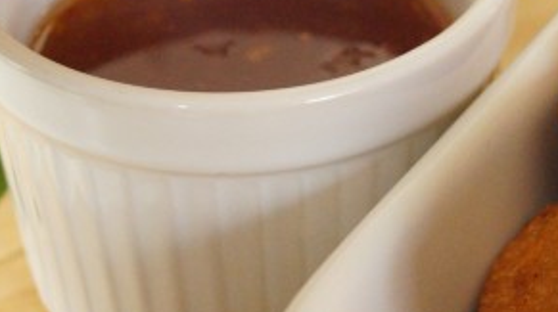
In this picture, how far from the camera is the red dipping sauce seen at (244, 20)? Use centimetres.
About 30.7 cm

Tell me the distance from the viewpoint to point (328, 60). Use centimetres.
About 30.0 cm

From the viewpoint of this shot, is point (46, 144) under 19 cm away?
No

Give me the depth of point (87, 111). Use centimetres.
About 26.9 cm

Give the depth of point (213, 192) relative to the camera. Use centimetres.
About 27.6 cm

